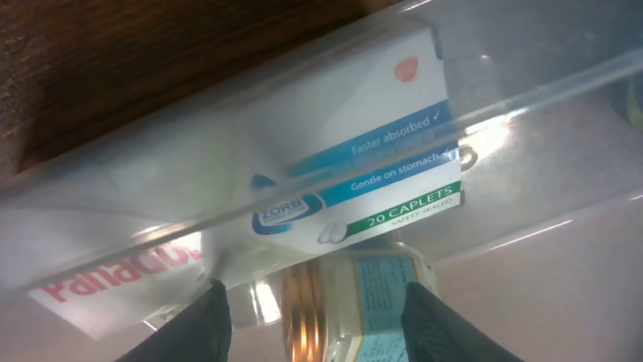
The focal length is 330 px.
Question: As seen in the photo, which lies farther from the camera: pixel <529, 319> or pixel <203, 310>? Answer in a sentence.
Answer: Between pixel <529, 319> and pixel <203, 310>, the object deeper in the scene is pixel <529, 319>.

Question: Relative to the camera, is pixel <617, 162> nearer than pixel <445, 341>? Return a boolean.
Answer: False

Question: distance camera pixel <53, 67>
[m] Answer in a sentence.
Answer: The depth of pixel <53, 67> is 0.086 m.

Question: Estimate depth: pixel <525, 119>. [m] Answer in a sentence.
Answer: Along the camera's viewing axis, pixel <525, 119> is 0.112 m out.

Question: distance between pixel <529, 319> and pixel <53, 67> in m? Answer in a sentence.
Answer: The estimated distance from pixel <53, 67> to pixel <529, 319> is 0.251 m.

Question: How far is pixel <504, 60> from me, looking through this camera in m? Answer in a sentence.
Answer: The image puts pixel <504, 60> at a depth of 0.099 m.

